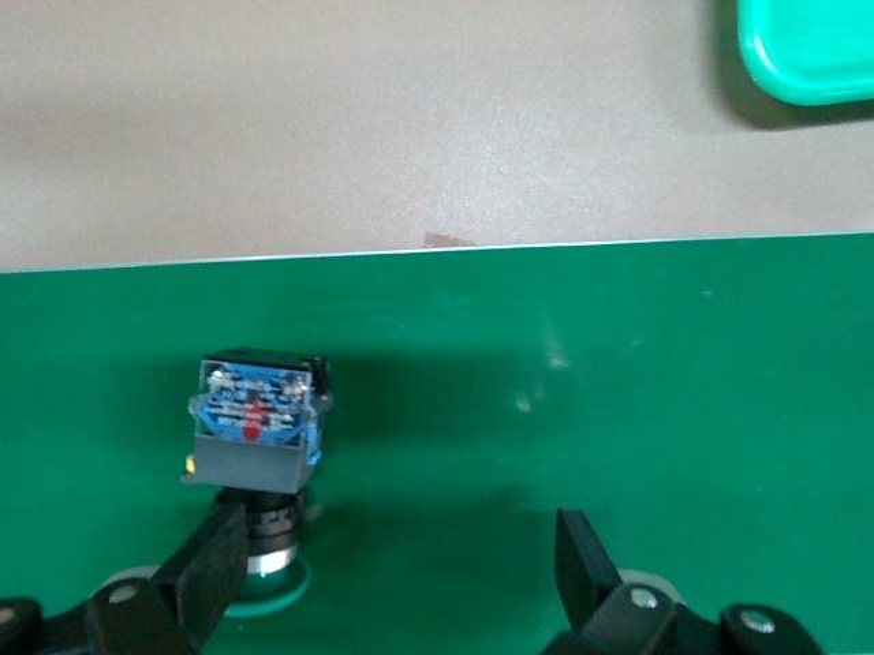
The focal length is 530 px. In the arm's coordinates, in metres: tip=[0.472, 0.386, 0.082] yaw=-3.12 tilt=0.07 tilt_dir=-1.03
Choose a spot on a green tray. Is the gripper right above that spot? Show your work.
Green tray: at (806, 48)
Going straight down, the gripper lands at: (410, 499)
Error right in the picture ≈ 0.174 m
Error up in the picture ≈ 0.179 m
Picture right, in the arm's axes = (cos(yaw), sin(yaw)) = (cos(-3.12), sin(-3.12)) = (-1.000, -0.022)
Picture up, in the arm's axes = (-sin(yaw), cos(yaw)) = (0.022, -1.000)
Move = error right × picture right + error up × picture up = 0.174 × (-1.000, -0.022) + 0.179 × (0.022, -1.000) = (-0.170, -0.183) m
Target = tip + move = (0.472, 0.386) + (-0.170, -0.183) = (0.302, 0.203) m
Length of the move = √((-0.170)² + (-0.183)²) = 0.250 m
Lined up (within 0.02 m)? 0.250 ≥ 0.02, so no
